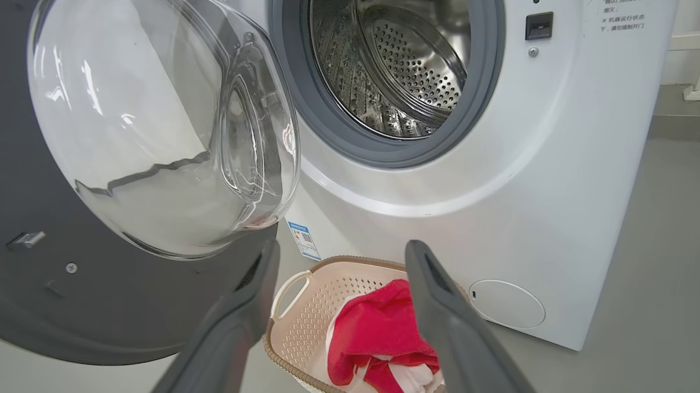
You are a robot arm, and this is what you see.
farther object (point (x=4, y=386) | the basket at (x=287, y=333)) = point (x=4, y=386)
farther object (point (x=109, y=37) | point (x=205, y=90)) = point (x=205, y=90)
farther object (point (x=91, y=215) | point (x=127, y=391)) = point (x=127, y=391)
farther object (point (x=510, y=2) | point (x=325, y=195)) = point (x=325, y=195)
